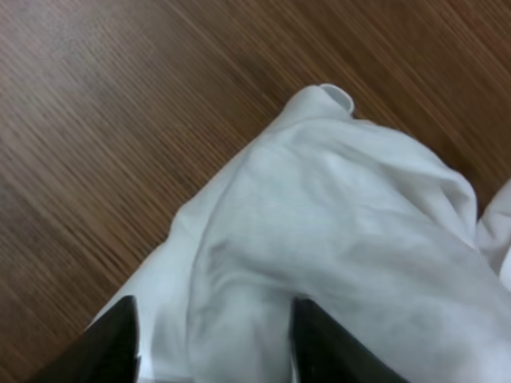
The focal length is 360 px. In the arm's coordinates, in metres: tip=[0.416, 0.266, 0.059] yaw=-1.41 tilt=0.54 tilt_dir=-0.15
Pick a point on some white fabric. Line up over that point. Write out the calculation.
White fabric: at (331, 219)
Spot straight below the gripper: (221, 313)
Error right in the picture ≈ 0.025 m
Error up in the picture ≈ 0.024 m
Picture right, in the arm's axes = (cos(yaw), sin(yaw)) = (cos(-1.41), sin(-1.41)) = (0.160, -0.987)
Picture up, in the arm's axes = (-sin(yaw), cos(yaw)) = (0.987, 0.160)
Move = error right * picture right + error up * picture up = 0.025 * (0.160, -0.987) + 0.024 * (0.987, 0.160) = (0.028, -0.021) m
Target = tip + move = (0.416, 0.266) + (0.028, -0.021) = (0.444, 0.245) m
Distance to move = sqrt(0.028^2 + (-0.021)^2) = 0.035 m
Already lined up (within 0.02 m)? 0.035 >= 0.02, so no
